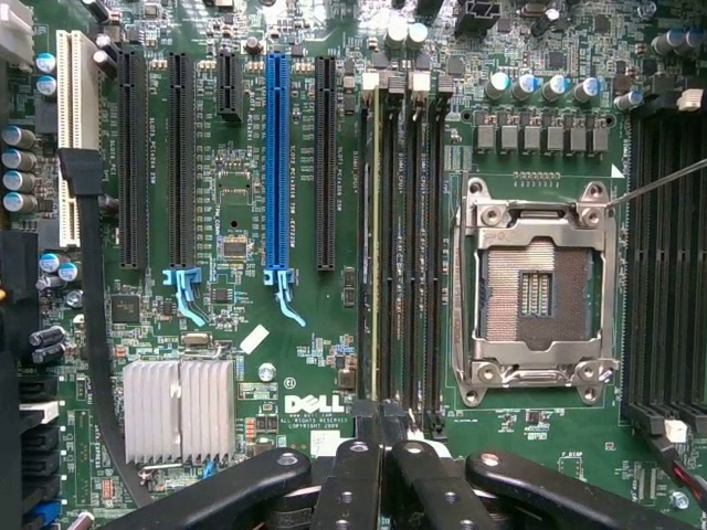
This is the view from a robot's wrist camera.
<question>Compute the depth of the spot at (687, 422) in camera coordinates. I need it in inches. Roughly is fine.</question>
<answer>8</answer>
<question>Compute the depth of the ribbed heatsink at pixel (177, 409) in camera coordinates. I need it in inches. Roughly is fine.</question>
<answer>7</answer>
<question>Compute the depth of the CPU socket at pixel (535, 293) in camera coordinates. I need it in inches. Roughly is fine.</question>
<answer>8</answer>
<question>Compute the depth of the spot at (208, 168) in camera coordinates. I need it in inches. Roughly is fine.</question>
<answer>8</answer>
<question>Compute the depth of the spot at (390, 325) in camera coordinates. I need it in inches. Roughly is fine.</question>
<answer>8</answer>
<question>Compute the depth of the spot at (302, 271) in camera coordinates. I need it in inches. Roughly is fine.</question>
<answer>8</answer>
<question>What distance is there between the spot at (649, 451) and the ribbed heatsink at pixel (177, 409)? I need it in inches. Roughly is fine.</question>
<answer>9</answer>
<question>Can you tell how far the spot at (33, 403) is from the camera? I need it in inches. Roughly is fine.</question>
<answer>7</answer>
